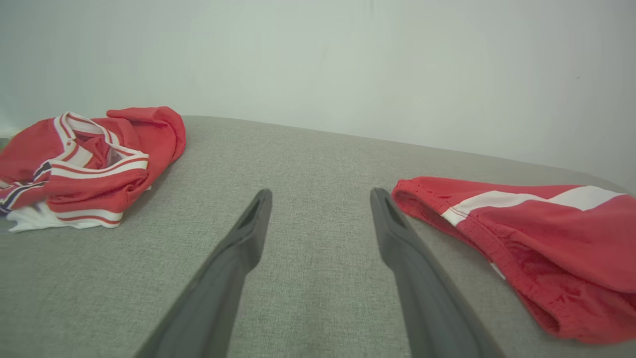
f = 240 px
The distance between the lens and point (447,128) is 25.6 inches.
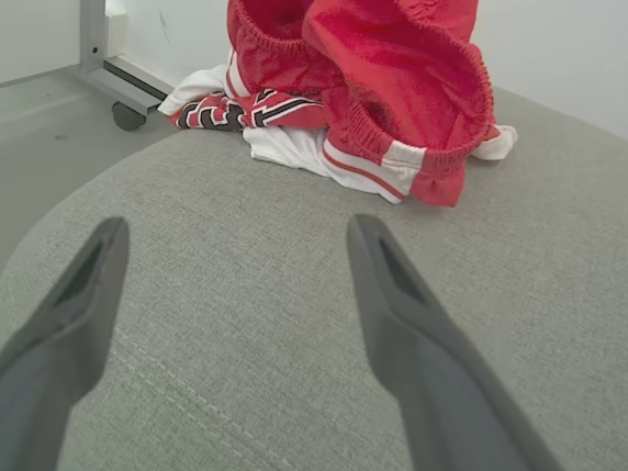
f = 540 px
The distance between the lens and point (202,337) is 9.6 inches.
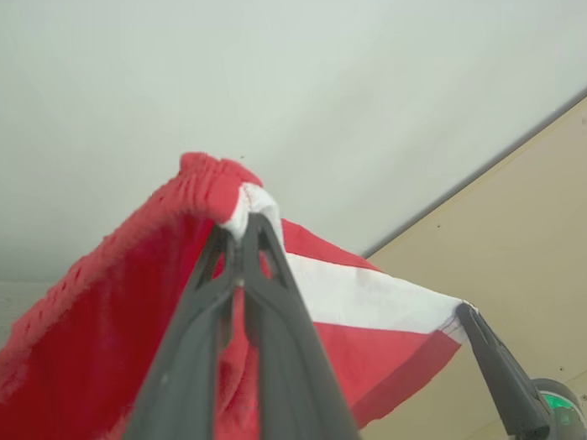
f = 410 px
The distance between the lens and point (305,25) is 20.9 inches.
